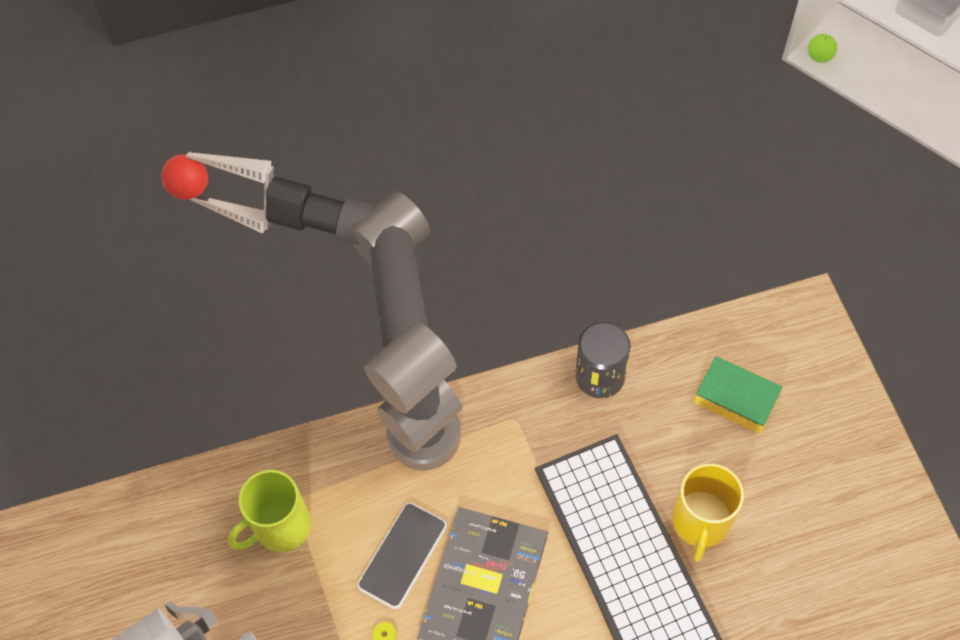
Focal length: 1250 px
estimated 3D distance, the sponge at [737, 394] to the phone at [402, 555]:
1.7 ft.
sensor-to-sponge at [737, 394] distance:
5.9 ft.
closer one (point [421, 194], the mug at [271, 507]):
The mug at [271, 507].
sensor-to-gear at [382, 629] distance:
5.5 ft.
